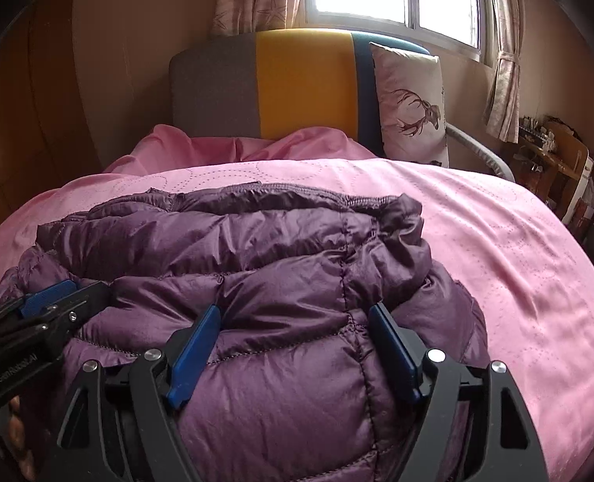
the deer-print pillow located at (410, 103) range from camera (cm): 70.0
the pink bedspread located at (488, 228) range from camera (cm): 24.4
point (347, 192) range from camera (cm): 30.3
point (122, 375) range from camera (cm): 5.7
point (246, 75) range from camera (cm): 74.5
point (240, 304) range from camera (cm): 12.3
